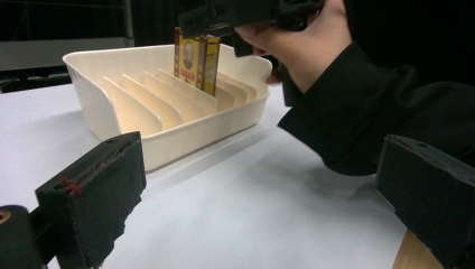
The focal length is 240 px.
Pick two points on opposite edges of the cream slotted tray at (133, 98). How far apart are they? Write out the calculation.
Physical span ≈ 22.9 cm
Edge pixels: (83, 113), (266, 99)
Apparent span = sqrt((266 - 83)^2 + (113 - 99)^2) = 184 px
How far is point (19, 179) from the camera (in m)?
0.227
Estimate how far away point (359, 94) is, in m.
0.199
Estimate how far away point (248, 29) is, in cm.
21.9
